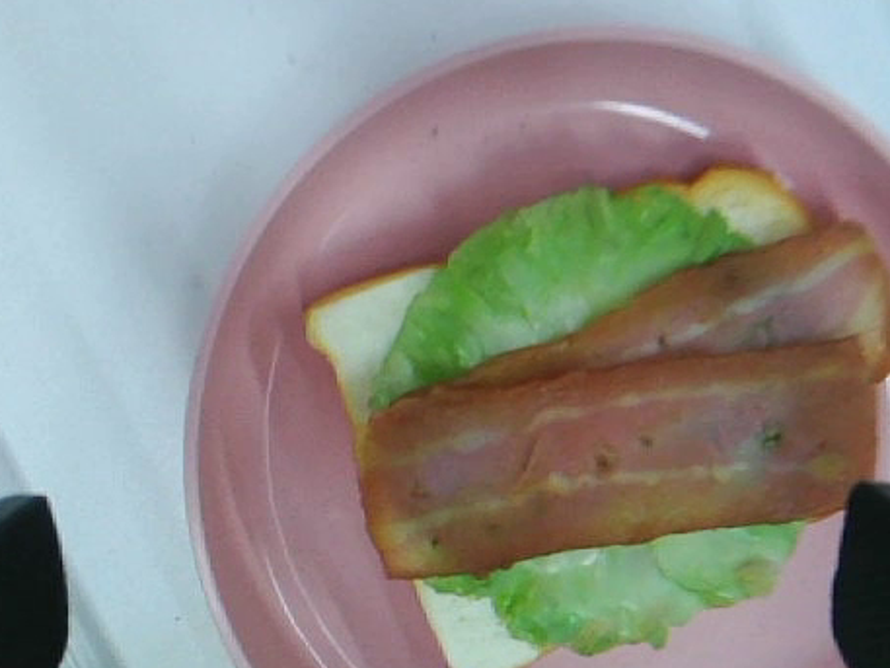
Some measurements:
The lateral correction needed for the sandwich is to the right.
The lateral correction needed for the lettuce located at column 567, row 258 is to the right.
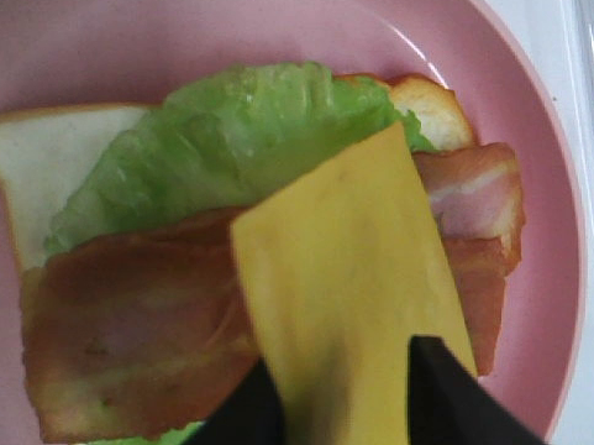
The lateral correction needed for the lettuce located at column 240, row 131 is to the left.
The lateral correction needed for the plate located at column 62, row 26 is to the left.
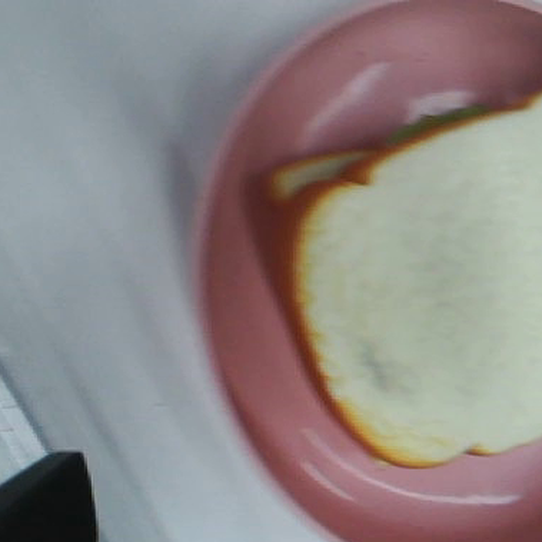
The lateral correction needed for the plate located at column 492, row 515 is to the right.
The lateral correction needed for the bread slice located at column 482, row 285 is to the right.
